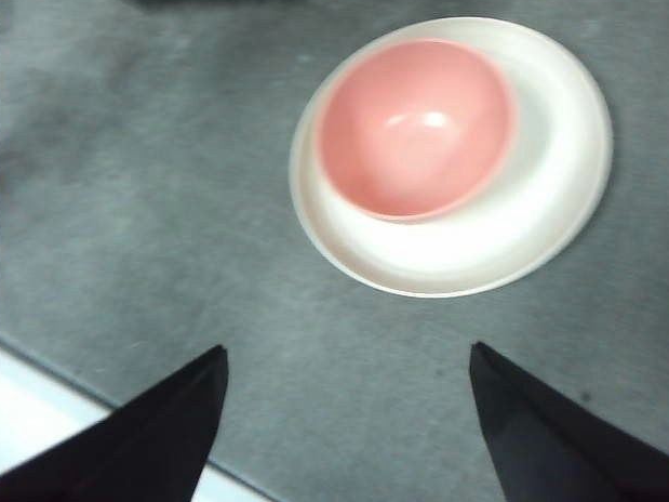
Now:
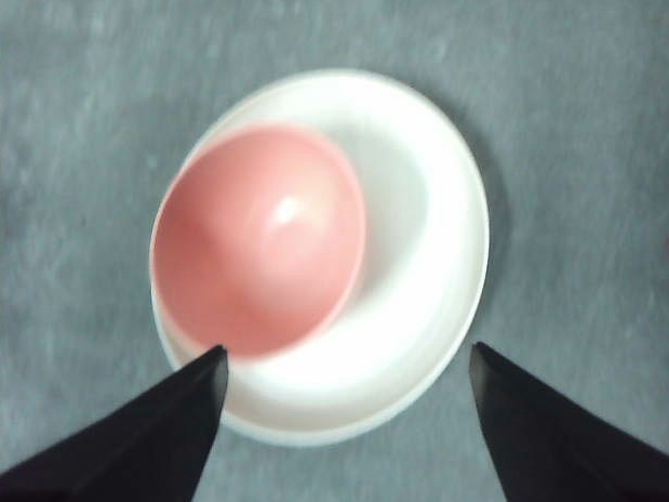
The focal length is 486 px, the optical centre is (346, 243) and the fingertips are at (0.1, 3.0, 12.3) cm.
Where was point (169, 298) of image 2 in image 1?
[325, 155]
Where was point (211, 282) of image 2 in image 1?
[351, 159]
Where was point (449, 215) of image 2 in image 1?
[567, 158]
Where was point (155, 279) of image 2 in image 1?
[319, 138]
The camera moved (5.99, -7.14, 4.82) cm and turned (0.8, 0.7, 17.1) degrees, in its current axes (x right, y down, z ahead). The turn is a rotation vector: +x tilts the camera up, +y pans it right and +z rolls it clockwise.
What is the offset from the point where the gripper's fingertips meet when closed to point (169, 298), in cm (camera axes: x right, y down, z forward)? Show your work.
In image 1: (325, 155)
Lens distortion: small
Without the rotation = (325, 155) rotated by (-0.8, -0.7, -17.1) degrees = (295, 173)
Disparity in x = 295 − 169 = 126 px
Pixels from centre = 295 − 346 = -51 px
Depth = (focal length × move right − pixels from centre × move ahead) / disparity = (486 × 5.99 − (-51) × 4.82) / 126 = (2911.14 − (-245.82)) / 126 = 3156.96 / 126 = 25.1 cm
Right of the camera = (x − centre x) × depth / focal length = (169 − 346) × 25.1 / 486 = -9.1 cm
Down from the camera = (y − centre y) × depth / focal length = (298 − 243) × 25.1 / 486 = 2.8 cm
Offset = (right, down, depth) − fingertips = (-9.1, 2.8, 25.1) − (0.1, 3.0, 12.3) = (-9.2, -0.2, 12.8) cm
Would the fingertips close on that exact spot? no
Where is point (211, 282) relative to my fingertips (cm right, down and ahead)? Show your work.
In image 1: (351, 159)
Lens distortion: small
Without the rotation = (351, 159) rotated by (-0.8, -0.7, -17.1) degrees = (321, 169)
Disparity in y = 169 − 282 = -113 px
Pixels from centre = 169 − 243 = -74 px
Depth = (focal length × move down − pixels from centre × move ahead) / disparity = (486 × (-7.14) − (-74) × 4.82) / (-113) = (-3470.04 − (-356.68)) / (-113) = -3113.36 / (-113) = 27.6 cm
Right of the camera = (x − centre x) × depth / focal length = (211 − 346) × 27.6 / 486 = -7.7 cm
Down from the camera = (y − centre y) × depth / focal length = (282 − 243) × 27.6 / 486 = 2.2 cm
Offset = (right, down, depth) − fingertips = (-7.7, 2.2, 27.6) − (0.1, 3.0, 12.3) = (-7.8, -0.8, 15.3) cm
Would the fingertips close on that exact spot? no
